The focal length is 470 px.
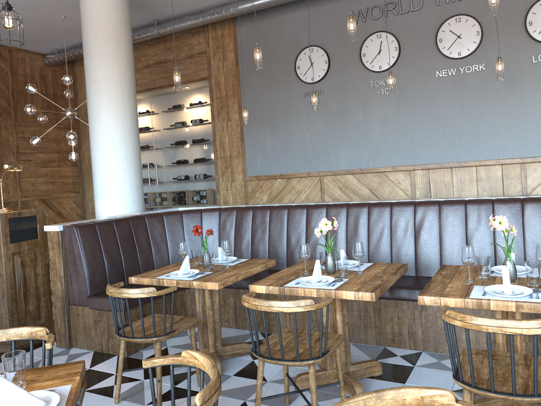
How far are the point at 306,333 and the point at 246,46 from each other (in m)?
5.59

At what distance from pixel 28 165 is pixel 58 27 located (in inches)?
103

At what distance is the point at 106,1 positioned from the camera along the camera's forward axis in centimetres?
559

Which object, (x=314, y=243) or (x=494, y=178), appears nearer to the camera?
(x=314, y=243)

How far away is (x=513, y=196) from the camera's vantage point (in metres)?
4.01

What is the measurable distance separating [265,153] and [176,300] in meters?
3.38

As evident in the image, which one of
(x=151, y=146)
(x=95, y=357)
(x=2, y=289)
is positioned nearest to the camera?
(x=95, y=357)

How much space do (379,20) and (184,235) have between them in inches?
156

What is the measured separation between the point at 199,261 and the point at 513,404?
2.41 metres

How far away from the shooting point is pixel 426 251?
4093 millimetres

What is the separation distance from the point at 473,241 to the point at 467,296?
1.57 meters

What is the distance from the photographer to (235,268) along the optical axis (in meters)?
3.70

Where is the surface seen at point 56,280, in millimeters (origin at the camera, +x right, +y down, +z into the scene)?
(-1989, 911, 4357)

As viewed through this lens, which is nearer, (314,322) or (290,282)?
(290,282)

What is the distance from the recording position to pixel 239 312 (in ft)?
14.9

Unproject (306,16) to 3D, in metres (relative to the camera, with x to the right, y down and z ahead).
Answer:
(0.53, -2.49, 6.99)

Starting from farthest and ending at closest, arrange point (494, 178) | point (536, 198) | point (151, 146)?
point (151, 146) > point (494, 178) > point (536, 198)

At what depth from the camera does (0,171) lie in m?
8.08

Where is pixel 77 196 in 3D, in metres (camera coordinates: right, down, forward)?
(-3.88, 0.27, 9.43)

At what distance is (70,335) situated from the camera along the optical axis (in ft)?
14.3

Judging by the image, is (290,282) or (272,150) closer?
(290,282)

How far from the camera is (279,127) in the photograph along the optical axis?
730 cm

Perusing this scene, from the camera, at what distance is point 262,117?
7.44 metres
